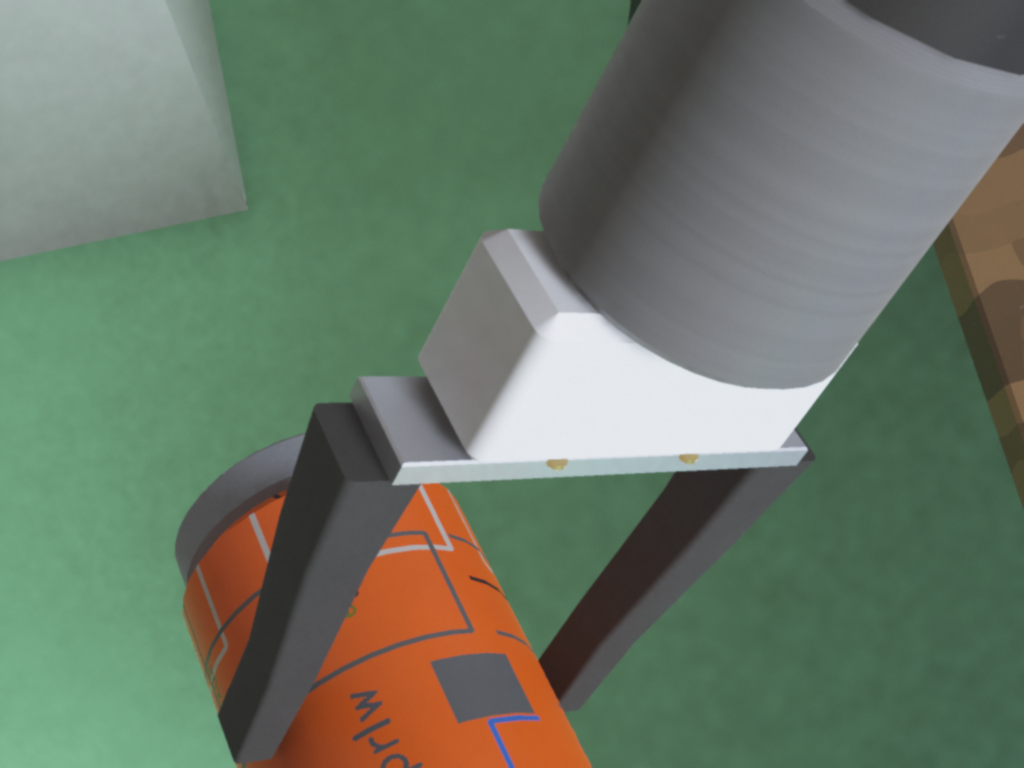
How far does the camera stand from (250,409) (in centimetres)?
155.5

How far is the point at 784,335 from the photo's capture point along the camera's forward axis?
0.263m

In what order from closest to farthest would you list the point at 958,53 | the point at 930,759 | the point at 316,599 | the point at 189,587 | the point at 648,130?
the point at 958,53 → the point at 648,130 → the point at 316,599 → the point at 189,587 → the point at 930,759

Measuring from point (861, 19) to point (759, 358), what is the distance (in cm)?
6.3

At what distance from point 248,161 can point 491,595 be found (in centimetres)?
132.2

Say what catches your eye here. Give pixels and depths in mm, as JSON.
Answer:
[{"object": "jar", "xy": [396, 647], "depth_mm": 355}]

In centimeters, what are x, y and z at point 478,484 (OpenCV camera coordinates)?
(-3.3, 9.9, 152.9)

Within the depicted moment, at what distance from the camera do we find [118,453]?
1.542m

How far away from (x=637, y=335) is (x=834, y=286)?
0.034 metres

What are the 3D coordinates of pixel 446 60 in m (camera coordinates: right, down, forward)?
(-0.071, -0.352, 1.680)

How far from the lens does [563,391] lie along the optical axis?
0.279 m

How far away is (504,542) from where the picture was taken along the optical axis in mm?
1511

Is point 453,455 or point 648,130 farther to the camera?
point 453,455

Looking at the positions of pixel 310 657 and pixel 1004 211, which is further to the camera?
pixel 1004 211

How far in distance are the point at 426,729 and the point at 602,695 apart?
3.764ft

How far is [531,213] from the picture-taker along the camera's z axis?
1621mm

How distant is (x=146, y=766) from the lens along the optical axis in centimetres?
144.5

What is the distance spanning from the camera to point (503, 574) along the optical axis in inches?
59.08
